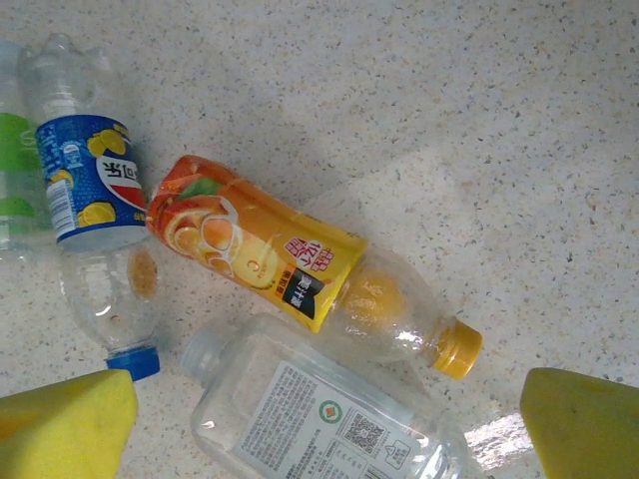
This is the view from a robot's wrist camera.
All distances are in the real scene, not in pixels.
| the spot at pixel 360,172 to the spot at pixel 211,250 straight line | 114 millimetres. |
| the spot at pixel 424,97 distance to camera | 266 millimetres. |
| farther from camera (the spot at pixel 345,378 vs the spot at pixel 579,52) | The spot at pixel 579,52. |
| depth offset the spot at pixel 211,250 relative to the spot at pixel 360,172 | -47 millimetres. |
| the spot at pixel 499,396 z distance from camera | 241 millimetres. |
